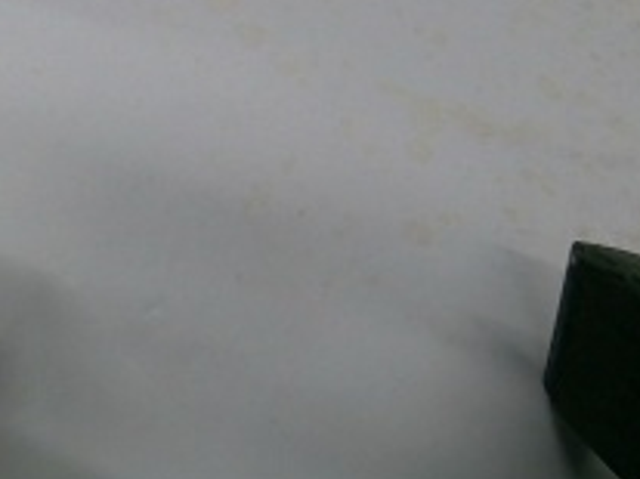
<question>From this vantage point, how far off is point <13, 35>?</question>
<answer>About 123mm.</answer>
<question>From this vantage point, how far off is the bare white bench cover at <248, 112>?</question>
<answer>About 123mm.</answer>
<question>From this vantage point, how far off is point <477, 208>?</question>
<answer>About 120mm.</answer>
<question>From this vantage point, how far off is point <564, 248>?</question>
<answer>About 119mm.</answer>
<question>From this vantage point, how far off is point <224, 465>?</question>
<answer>About 93mm.</answer>
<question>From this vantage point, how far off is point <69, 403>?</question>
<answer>About 93mm.</answer>
